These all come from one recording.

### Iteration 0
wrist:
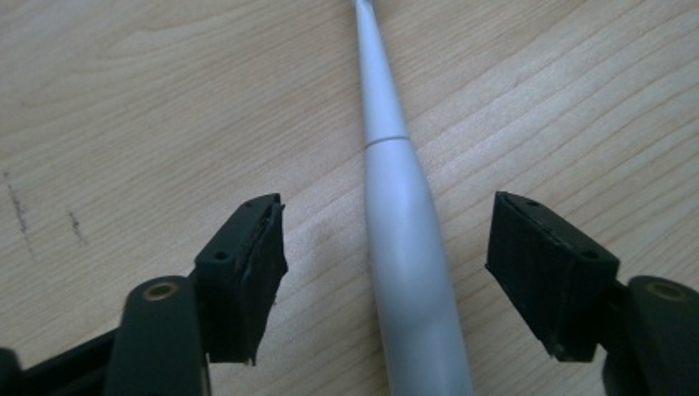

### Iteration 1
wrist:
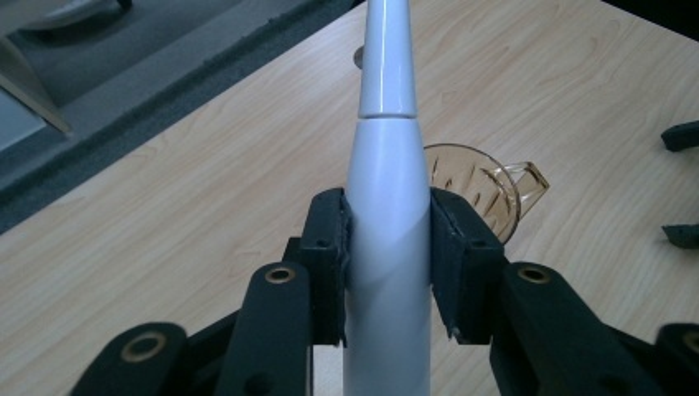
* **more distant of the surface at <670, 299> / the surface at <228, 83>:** surface at <228, 83>
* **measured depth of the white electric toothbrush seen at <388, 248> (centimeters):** 9.0
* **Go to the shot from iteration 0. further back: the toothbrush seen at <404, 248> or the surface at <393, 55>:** surface at <393, 55>
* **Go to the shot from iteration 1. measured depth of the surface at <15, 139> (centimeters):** 113.7
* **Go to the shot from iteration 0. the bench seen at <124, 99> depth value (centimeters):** 15.4
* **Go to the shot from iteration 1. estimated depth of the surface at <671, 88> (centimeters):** 35.2
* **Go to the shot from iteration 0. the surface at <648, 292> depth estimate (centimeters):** 6.2
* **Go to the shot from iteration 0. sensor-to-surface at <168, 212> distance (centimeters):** 14.3
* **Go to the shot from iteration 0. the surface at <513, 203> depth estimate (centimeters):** 8.7
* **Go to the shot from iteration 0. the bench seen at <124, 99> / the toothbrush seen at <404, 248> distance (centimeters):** 13.6
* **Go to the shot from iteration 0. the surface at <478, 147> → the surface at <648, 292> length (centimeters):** 8.0
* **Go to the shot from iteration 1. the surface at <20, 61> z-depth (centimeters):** 128.9
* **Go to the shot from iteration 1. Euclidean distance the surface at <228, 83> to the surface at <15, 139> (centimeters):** 68.8
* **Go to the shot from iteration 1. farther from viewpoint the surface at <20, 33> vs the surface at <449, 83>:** surface at <20, 33>
